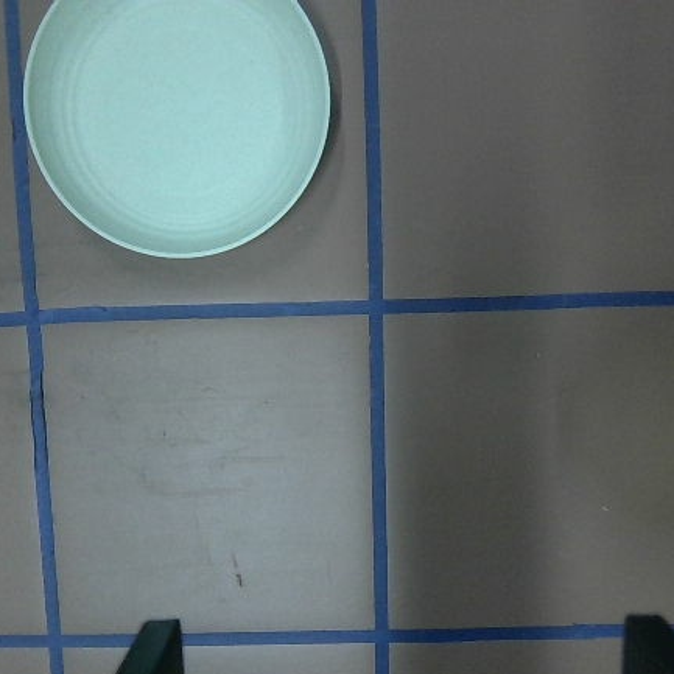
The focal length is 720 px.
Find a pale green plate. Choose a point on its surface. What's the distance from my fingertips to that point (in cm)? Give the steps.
Where the fingertips would meet: pixel (397, 634), depth ~ 16.0 cm
Pale green plate: pixel (176, 112), depth ~ 48.7 cm
Forward = object depth - fingertip depth = 48.7 - 16.0 = 32.7 cm
Right of the fingertips ~ -12.5 cm
Down from the fingertips ~ -23.4 cm
Distance = sqrt(forward**2 + right**2 + down**2) = sqrt(32.7**2 + (-12.5)**2 + (-23.4)**2) = 42.1 cm
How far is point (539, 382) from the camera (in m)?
0.51
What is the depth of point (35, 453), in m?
0.52
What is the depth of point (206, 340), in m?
0.51
